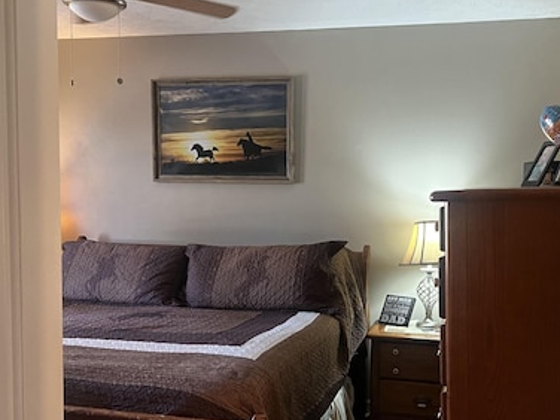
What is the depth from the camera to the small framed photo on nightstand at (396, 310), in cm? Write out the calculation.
Opposite edges: (400, 295), (393, 325)
Physical span across the view ≈ 18.2 cm
Span in the image = sqrt((400 - 393)^2 + (325 - 295)^2) = 31 px
Focal length ≈ 680 px
Distance = focal length * physical span / span in the image = 680 * 18.2 / 31 = 399.2 cm
